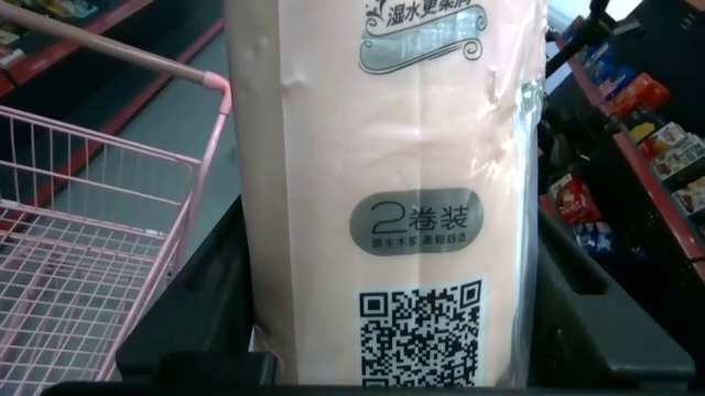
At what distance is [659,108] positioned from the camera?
1.170 meters

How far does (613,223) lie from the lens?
4.040 ft

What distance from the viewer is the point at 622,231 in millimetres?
1197

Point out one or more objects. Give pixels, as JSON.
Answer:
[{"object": "pale peach roll-paper pack", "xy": [384, 131]}]

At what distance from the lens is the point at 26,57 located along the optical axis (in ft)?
3.276
